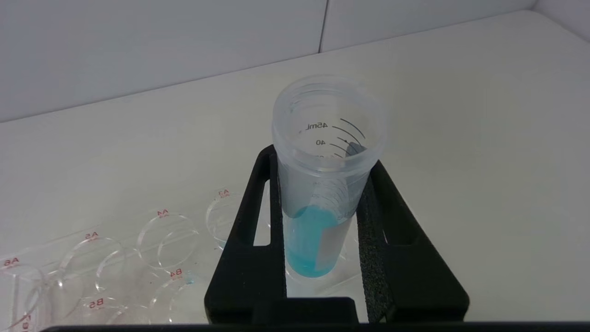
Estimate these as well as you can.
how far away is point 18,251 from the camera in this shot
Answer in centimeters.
22.0 centimetres
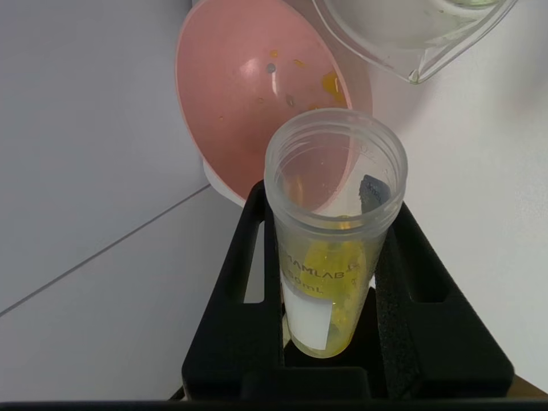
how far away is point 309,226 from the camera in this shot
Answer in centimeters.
9.1 centimetres
